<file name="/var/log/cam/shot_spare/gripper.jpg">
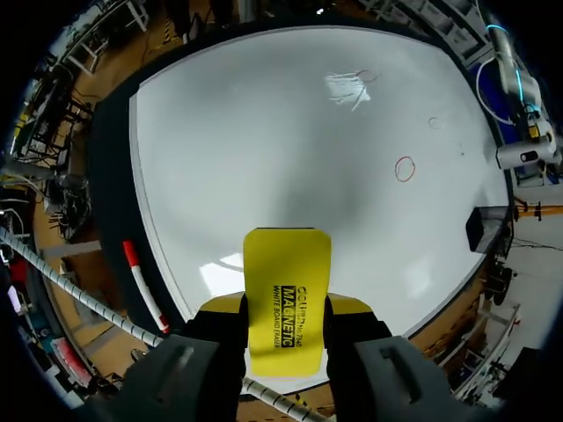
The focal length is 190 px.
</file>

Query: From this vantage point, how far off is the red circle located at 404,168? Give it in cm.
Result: 21.8 centimeters
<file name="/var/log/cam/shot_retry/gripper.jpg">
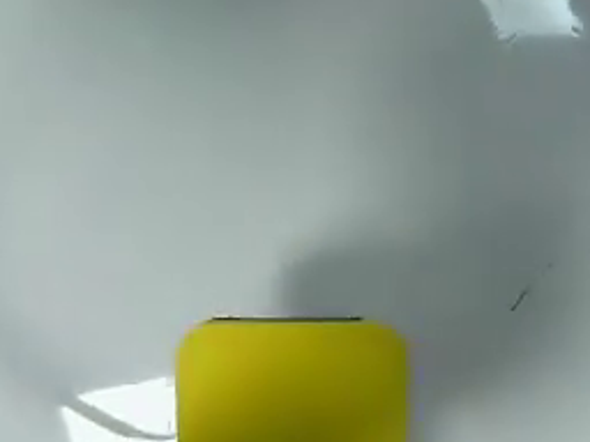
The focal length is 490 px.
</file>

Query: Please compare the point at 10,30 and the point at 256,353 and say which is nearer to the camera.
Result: the point at 256,353
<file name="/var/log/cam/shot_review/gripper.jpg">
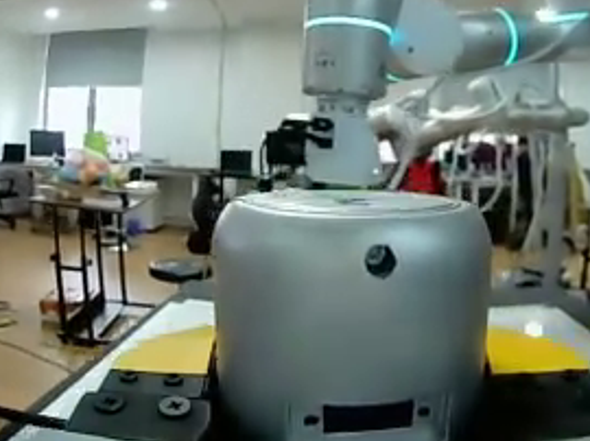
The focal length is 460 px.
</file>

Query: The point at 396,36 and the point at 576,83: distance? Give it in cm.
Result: 469.0 centimeters
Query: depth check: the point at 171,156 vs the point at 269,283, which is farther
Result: the point at 171,156
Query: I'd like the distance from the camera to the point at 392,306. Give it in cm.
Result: 6.9 centimeters
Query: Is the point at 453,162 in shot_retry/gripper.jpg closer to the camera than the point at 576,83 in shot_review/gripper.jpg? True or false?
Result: true
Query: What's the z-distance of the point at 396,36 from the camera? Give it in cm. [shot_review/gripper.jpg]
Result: 48.1 centimeters
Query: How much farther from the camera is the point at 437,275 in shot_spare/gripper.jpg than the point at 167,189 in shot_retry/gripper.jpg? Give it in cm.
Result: 4.3 centimeters
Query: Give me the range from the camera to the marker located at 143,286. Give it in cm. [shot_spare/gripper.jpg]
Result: 18.9 centimeters
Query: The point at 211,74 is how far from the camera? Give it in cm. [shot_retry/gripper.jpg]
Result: 18.8 centimeters
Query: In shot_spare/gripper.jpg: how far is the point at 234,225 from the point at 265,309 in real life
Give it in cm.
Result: 12.8 centimeters
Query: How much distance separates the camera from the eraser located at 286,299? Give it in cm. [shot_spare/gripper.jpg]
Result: 9.1 centimeters
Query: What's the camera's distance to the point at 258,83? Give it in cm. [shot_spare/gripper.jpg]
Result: 20.5 centimeters
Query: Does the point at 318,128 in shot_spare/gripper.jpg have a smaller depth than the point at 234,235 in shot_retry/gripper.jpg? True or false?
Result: false
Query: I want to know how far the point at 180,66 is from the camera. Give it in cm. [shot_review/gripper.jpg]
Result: 469.6 centimeters
